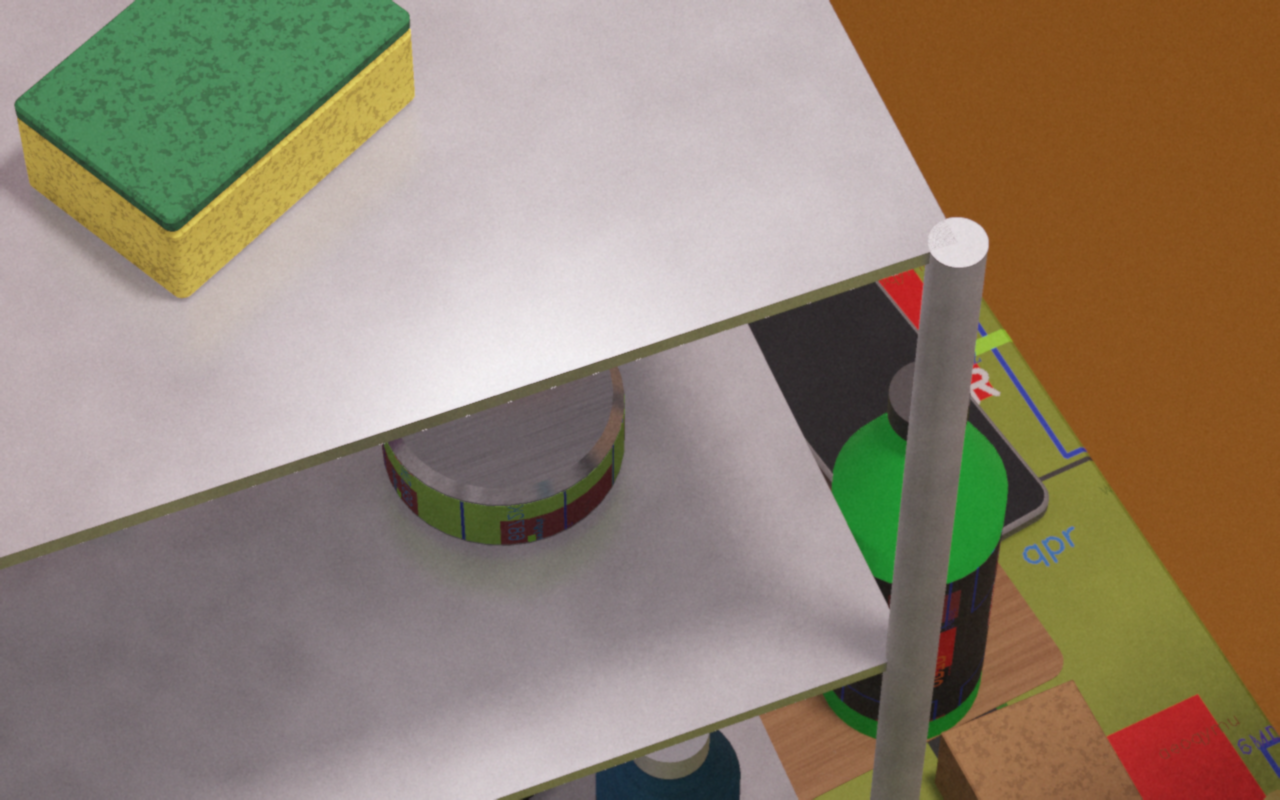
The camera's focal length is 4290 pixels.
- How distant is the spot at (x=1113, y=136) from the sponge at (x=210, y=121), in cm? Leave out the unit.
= 173
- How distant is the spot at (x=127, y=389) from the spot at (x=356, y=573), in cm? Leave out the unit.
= 26
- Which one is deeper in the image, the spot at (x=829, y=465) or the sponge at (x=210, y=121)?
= spot at (x=829, y=465)
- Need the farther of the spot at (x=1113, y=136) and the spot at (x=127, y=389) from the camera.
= spot at (x=1113, y=136)
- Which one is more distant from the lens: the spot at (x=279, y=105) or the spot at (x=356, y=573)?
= spot at (x=356, y=573)
